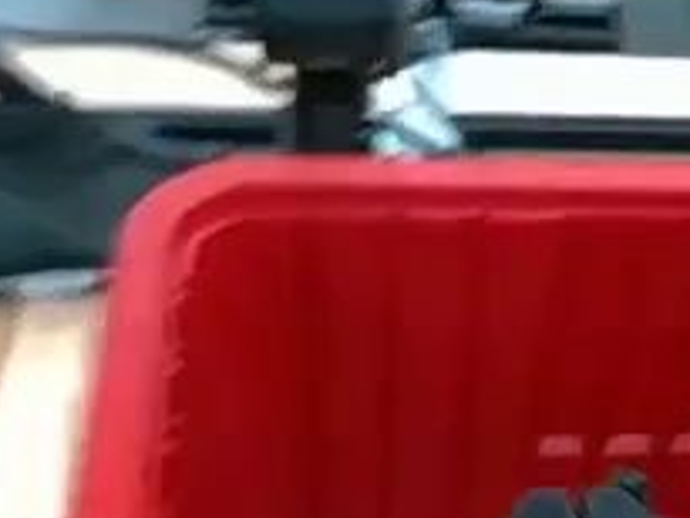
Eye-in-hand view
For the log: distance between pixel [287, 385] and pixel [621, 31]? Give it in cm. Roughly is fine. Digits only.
220
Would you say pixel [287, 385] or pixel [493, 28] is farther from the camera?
pixel [493, 28]
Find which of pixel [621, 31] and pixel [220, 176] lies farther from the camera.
pixel [621, 31]
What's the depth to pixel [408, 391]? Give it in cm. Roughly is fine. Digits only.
45
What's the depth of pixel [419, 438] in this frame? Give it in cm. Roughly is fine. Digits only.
47
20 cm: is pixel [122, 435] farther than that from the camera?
Yes
